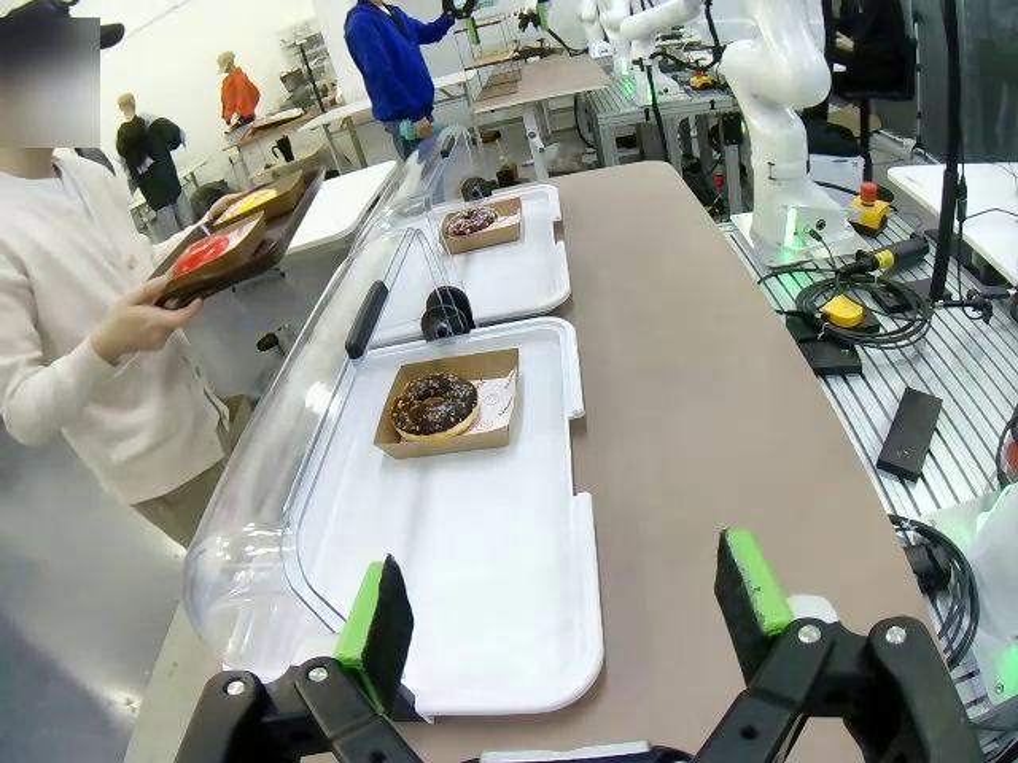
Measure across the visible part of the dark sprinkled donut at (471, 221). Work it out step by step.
True size: about 8.7 cm
Edge pixels: (447, 228), (496, 214)
Apparent size = sqrt((496 - 447)^2 + (228 - 214)^2) = 51 px
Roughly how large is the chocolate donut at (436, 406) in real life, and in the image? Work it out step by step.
True size: about 9.4 cm
Edge pixels: (391, 408), (478, 403)
Apparent size = sqrt((478 - 391)^2 + (408 - 403)^2) = 87 px
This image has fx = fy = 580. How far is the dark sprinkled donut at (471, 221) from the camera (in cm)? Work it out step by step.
Depth = focal length * true size / apparent size = 580 * 8.7 / 51 = 98.9 cm
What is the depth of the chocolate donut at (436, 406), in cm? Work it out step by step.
Depth = focal length * true size / apparent size = 580 * 9.4 / 87 = 62.7 cm
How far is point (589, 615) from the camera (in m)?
0.377
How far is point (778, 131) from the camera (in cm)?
86.8
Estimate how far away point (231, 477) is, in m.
0.351
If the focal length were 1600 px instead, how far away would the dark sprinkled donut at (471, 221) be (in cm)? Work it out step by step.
Depth = focal length * true size / apparent size = 1600 * 8.7 / 51 = 272.9 cm
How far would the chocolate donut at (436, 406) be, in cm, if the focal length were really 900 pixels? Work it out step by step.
Depth = focal length * true size / apparent size = 900 * 9.4 / 87 = 97.2 cm
